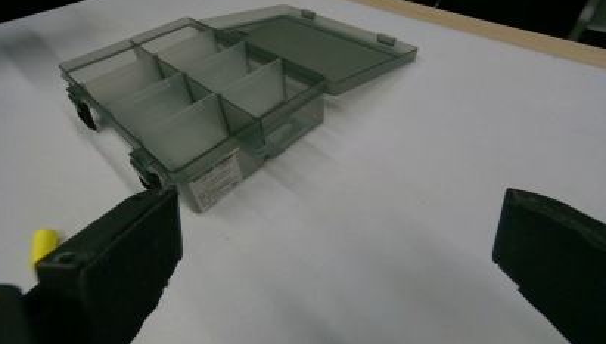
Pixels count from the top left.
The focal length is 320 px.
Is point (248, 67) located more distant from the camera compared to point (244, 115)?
yes
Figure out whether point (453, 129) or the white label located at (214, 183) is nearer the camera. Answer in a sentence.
Of the two, the white label located at (214, 183) and point (453, 129), the one nearest the camera is the white label located at (214, 183).
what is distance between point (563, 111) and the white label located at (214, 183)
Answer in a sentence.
Point (563, 111) and the white label located at (214, 183) are 27.7 centimeters apart.
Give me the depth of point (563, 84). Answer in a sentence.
Point (563, 84) is at a depth of 27.9 centimeters.
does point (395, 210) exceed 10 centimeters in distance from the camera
yes
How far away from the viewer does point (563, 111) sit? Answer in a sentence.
The camera is separated from point (563, 111) by 25.5 centimeters.
